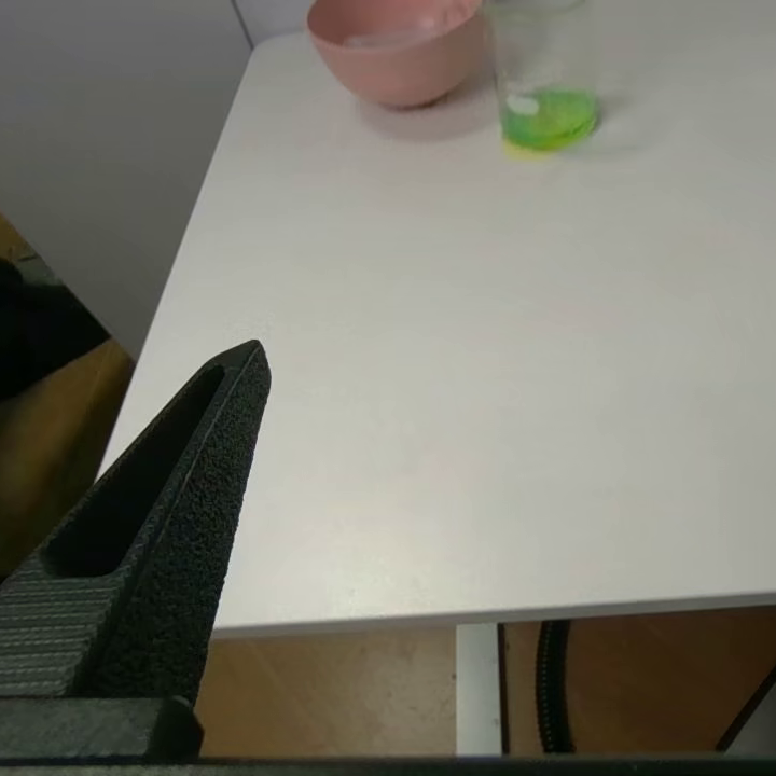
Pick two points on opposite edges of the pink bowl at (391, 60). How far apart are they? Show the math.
Actual size ≈ 12.8 cm
Edges: (319, 53), (483, 53)
Size in pixels = 483 − 319 = 164 px
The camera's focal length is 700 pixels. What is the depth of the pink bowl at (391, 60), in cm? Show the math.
Depth = focal length × actual size ÷ size in pixels = 700 × 12.8 ÷ 164 = 54.6 cm
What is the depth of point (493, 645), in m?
1.02
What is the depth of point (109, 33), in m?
0.70
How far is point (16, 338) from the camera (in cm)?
105.4
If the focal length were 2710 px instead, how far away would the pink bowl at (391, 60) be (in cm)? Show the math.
Depth = focal length × actual size ÷ size in pixels = 2710 × 12.8 ÷ 164 = 211.5 cm
